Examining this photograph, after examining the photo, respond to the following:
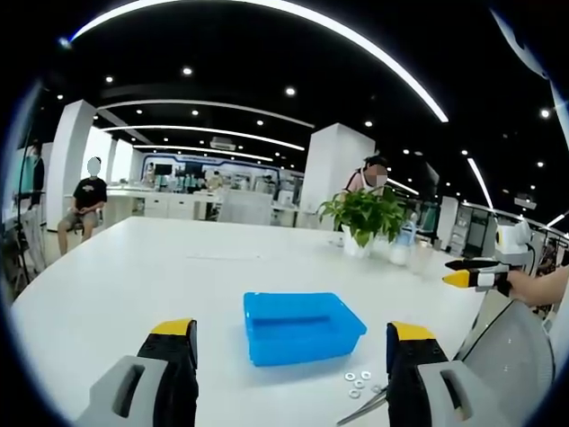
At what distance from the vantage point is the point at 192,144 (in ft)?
16.348

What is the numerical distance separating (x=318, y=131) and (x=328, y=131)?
1.267 ft

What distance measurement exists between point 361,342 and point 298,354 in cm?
13.5

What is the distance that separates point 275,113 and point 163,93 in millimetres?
2335

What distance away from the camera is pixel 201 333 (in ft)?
0.749

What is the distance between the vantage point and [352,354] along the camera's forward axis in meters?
0.222

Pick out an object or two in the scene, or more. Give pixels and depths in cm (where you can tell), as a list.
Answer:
- white bench (176, 277): 37.9 cm
- blue container (300, 325): 29.2 cm
- tweezers (361, 412)

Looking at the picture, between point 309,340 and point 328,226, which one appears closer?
point 309,340

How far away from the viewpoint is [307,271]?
1.834 feet

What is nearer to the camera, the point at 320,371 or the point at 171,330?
the point at 171,330

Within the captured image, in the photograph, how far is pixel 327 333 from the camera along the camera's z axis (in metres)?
0.273

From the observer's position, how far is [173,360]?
0.051m

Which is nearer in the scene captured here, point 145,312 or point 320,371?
point 320,371

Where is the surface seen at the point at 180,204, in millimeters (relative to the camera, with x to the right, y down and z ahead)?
(-1453, -153, 2360)

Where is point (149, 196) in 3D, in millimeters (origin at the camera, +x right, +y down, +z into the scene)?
(-1909, -290, 2188)

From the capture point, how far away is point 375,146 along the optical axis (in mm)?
3422

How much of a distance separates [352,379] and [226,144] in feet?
18.863

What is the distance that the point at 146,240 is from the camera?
565 mm
